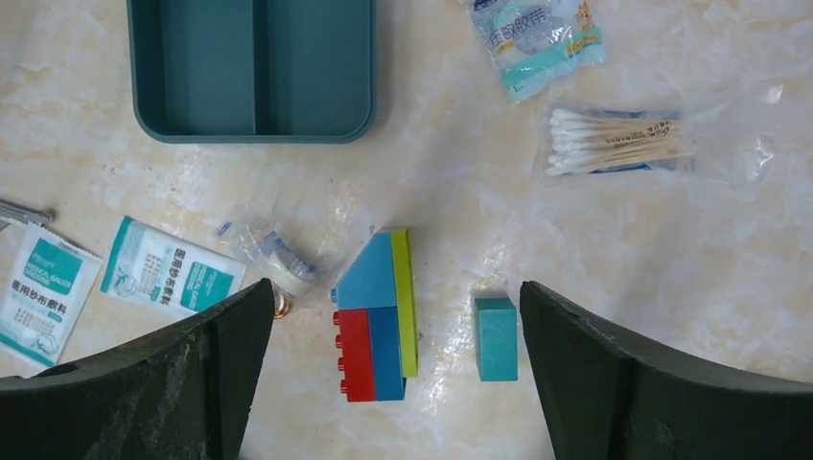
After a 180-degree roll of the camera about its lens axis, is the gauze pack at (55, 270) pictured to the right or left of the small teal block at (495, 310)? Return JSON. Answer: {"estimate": "right"}
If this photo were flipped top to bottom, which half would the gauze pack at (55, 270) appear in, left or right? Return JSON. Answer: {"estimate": "left"}
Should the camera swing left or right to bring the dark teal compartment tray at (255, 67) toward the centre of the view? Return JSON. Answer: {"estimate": "left"}
